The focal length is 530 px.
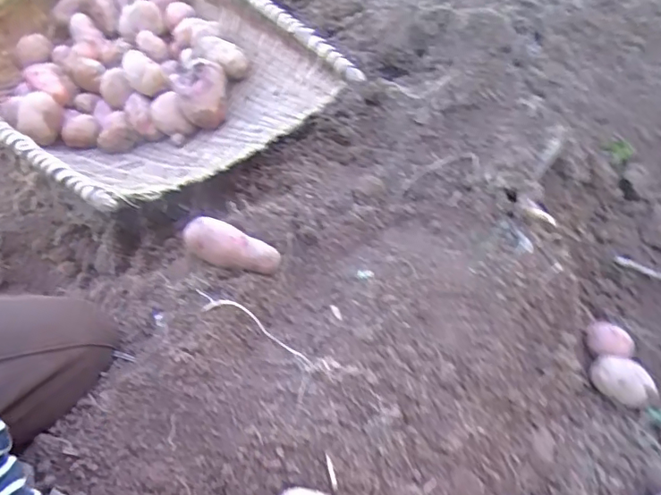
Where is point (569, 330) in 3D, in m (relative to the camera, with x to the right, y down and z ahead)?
(0.243, 0.085, 0.542)

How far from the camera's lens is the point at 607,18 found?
0.87 m

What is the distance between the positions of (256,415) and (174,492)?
0.09 m

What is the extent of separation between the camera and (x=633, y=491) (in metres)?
0.47

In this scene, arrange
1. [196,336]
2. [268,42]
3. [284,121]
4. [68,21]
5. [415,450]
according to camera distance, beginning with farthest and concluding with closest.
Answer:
[68,21] → [268,42] → [284,121] → [196,336] → [415,450]

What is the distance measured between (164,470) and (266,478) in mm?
88

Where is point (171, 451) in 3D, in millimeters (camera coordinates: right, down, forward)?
(-131, 168, 423)

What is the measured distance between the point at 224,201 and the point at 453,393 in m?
0.40

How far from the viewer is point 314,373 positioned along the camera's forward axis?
45.1 centimetres

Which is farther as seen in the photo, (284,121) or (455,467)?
(284,121)

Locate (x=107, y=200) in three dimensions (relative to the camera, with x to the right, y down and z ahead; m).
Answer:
(-0.215, -0.045, 0.510)

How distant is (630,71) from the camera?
0.80 m

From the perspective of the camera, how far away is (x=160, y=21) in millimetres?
876

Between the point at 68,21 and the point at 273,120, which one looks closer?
the point at 273,120

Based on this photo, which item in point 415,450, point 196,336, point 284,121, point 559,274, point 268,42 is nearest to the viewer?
point 415,450

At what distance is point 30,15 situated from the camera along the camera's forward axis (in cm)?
92.1

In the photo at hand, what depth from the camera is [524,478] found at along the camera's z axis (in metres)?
0.45

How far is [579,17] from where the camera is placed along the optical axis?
862mm

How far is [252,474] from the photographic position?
1.304 ft

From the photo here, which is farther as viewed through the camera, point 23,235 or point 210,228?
point 23,235

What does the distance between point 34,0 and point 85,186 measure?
602 mm

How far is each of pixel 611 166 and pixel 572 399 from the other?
297 millimetres

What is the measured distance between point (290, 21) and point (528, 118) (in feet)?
1.13
